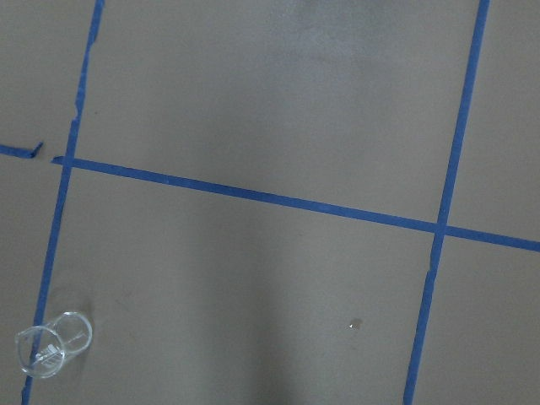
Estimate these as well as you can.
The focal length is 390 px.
[request] Let me know the depth of point 117,207. Use cm.
[reply] 42.0 cm
[request] What's the distance from my viewpoint to point 86,186? Use cm.
[reply] 42.2 cm
[request] How far off is point 409,377 from whoever took this picture? Use cm.
[reply] 40.3 cm
[request] Now find how far point 86,186 is from point 72,83. Use cm.
[reply] 11.3 cm
[request] dist point 409,377 to point 66,217? Use cm.
[reply] 40.1 cm
[request] At what distance from the camera does point 72,83 appear? Use cm.
[reply] 42.3 cm
[request] How far away from the viewer does point 419,205 sit? Use cm.
[reply] 40.2 cm
